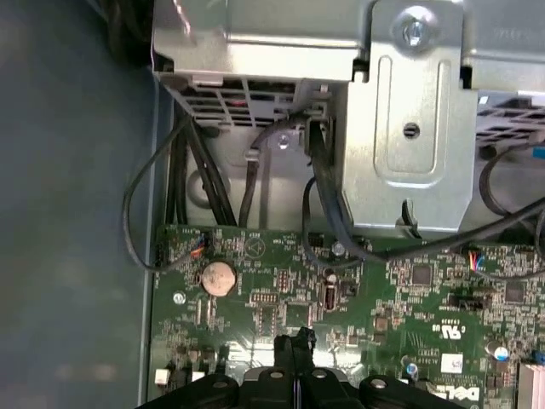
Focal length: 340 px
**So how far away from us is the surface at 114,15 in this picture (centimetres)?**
It's roughly 12.6 cm from the lens.

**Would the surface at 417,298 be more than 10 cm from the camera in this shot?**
Yes.

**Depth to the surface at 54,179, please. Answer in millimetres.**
Estimated at 113 mm.

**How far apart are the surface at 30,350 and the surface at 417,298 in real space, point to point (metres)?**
They're about 0.195 m apart.

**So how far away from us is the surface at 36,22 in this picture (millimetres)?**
Somewhere near 102 mm.

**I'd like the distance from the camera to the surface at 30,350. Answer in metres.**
0.106 m, roughly.

